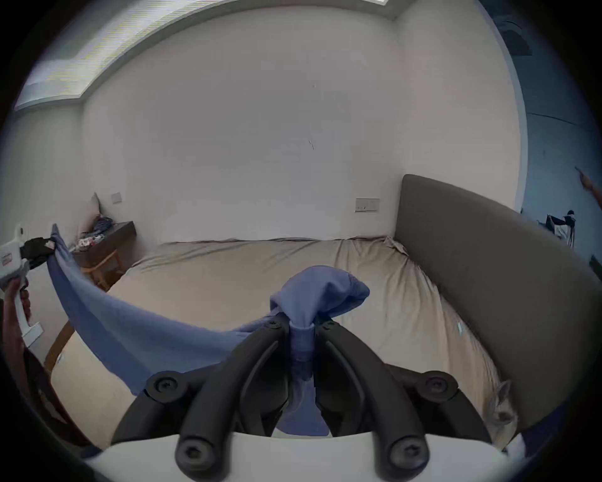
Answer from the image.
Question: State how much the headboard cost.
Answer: Can't tell from the photo

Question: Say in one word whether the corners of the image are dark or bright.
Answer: Dark

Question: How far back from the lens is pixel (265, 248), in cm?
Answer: approx. 117.3 cm

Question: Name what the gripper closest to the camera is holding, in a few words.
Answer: A blue cloth

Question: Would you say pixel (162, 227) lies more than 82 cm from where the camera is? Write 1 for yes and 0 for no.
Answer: 1

